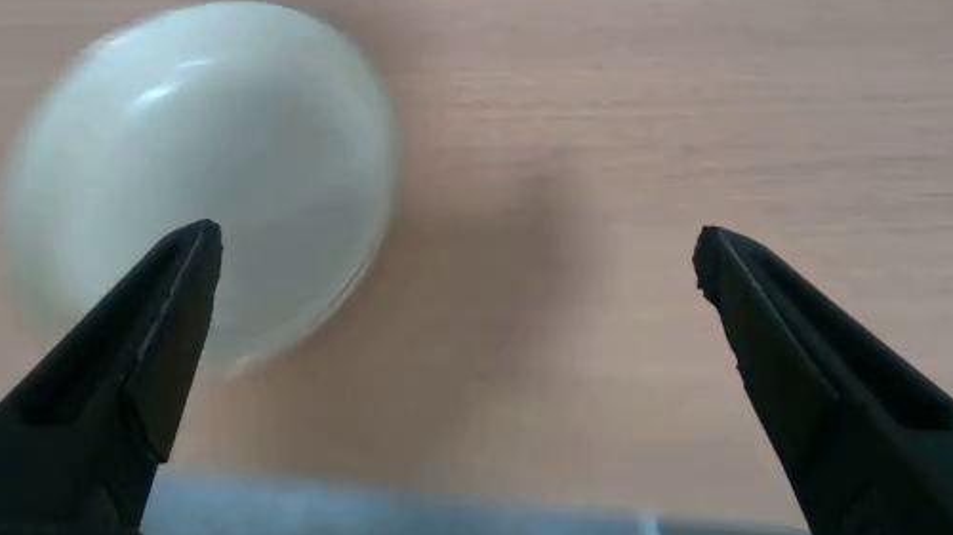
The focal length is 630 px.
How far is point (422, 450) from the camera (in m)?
0.192
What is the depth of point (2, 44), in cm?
28.0
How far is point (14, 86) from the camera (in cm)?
26.9
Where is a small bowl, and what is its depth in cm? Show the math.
Location: (214, 117)
Edges: (19, 135), (386, 222)
Size in the image = √((386 − 19)² + (222 − 135)²) = 377 px
Real size ≈ 14.6 cm
Depth = focal length × real size / size in the image = 630 × 14.6 / 377 = 24.4 cm
